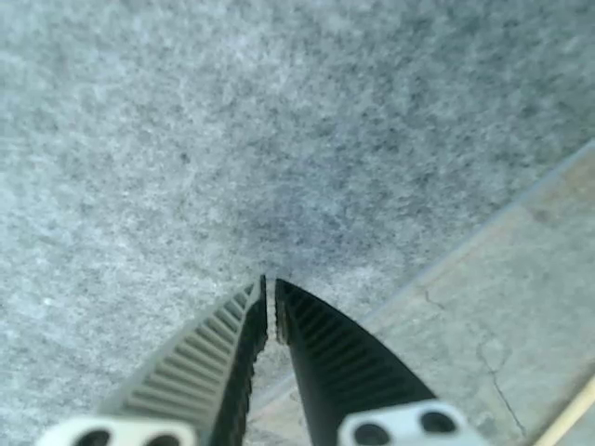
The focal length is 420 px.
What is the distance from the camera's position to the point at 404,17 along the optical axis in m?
0.09

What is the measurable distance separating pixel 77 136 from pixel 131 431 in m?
0.06

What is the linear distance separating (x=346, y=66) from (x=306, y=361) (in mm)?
65

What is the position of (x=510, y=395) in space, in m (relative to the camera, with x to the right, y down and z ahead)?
(0.089, 0.071, 0.174)

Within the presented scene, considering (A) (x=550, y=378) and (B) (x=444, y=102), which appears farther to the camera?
(A) (x=550, y=378)

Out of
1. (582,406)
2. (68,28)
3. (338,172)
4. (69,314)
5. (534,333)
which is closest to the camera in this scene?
(68,28)

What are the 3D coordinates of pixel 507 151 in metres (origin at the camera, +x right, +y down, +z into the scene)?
(0.053, -0.018, 0.107)

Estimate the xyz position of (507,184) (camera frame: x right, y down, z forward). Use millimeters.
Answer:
(56, -10, 112)

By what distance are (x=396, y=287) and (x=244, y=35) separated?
8.6 centimetres

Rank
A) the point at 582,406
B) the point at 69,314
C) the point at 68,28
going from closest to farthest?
the point at 68,28 < the point at 69,314 < the point at 582,406

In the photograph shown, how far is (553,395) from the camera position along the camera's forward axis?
17.6 centimetres

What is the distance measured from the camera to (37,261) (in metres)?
0.12

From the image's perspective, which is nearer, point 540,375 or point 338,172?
point 338,172

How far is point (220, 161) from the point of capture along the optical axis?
4.03 inches

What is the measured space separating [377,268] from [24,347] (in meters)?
0.12

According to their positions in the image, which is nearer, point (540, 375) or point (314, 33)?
point (314, 33)

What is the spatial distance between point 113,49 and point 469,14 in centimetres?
7.3

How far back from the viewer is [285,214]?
113 millimetres

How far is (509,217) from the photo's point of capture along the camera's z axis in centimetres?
11.9

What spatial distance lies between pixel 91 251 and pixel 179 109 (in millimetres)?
49

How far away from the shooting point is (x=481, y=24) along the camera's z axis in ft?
0.29

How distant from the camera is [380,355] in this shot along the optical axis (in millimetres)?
90

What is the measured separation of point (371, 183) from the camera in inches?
4.30
